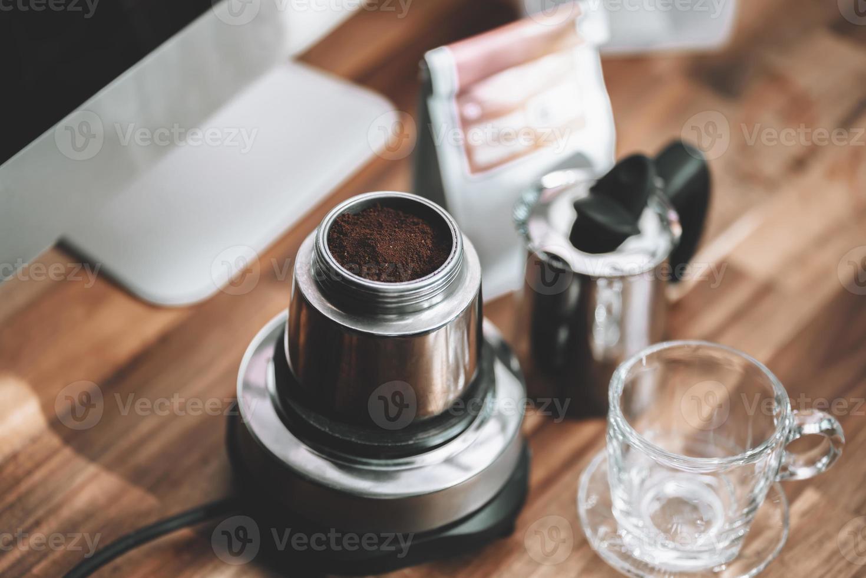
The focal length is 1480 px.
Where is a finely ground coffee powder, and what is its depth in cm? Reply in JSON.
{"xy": [388, 245], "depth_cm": 59.0}
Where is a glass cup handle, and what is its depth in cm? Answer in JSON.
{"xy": [816, 454], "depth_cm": 63.4}
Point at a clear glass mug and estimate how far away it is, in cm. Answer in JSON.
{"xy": [702, 450], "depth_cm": 68.6}
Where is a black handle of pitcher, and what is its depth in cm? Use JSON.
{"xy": [685, 196], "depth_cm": 70.1}
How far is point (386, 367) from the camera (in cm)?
58.6
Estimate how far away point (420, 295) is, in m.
0.57
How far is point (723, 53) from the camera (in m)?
0.87
